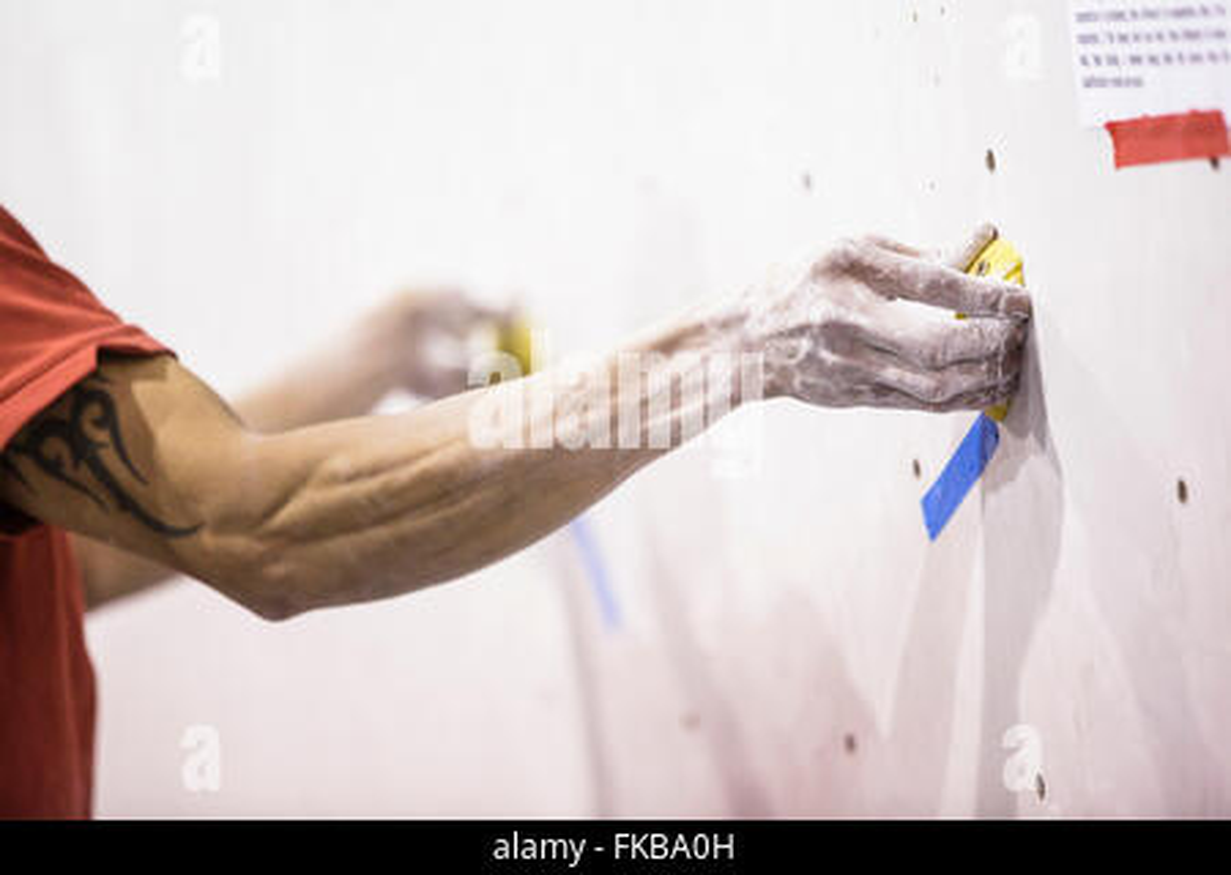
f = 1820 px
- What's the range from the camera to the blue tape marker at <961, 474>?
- 907 millimetres
